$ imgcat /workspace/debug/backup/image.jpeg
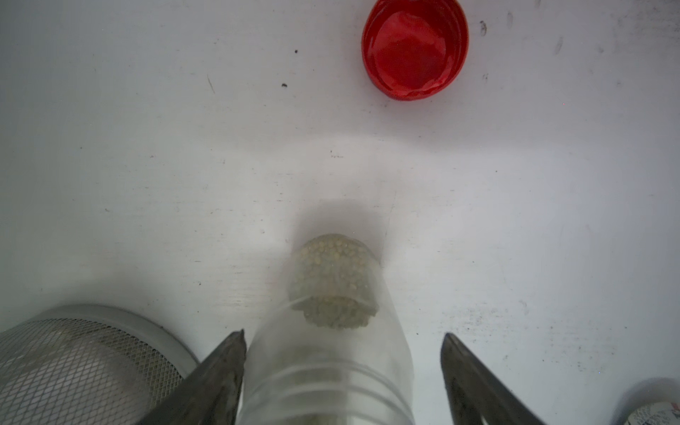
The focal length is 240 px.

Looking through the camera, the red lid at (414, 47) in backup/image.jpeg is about 157 millimetres away.
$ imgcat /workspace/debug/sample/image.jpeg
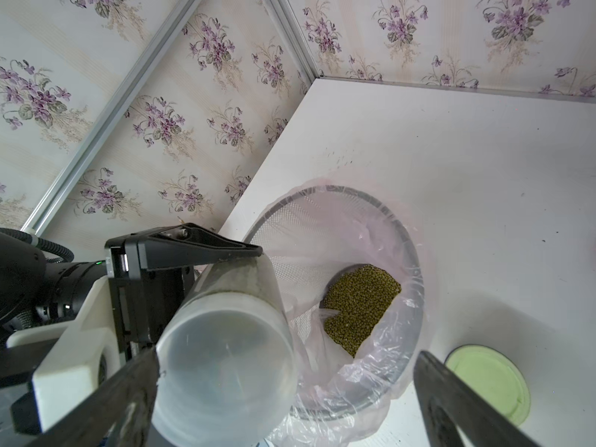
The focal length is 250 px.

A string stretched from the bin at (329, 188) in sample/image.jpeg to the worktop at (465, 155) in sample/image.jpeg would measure 382 millimetres.
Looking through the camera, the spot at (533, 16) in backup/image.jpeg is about 158 millimetres away.
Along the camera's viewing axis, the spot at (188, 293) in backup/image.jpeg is 194 millimetres out.
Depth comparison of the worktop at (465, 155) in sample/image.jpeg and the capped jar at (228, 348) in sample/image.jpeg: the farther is the worktop.
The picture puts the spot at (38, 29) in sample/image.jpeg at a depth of 408 millimetres.
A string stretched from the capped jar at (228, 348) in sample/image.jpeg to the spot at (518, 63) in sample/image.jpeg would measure 698 millimetres.
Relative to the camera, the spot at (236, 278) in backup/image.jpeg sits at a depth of 191 millimetres.
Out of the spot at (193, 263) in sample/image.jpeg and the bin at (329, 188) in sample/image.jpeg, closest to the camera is the spot at (193, 263) in sample/image.jpeg.
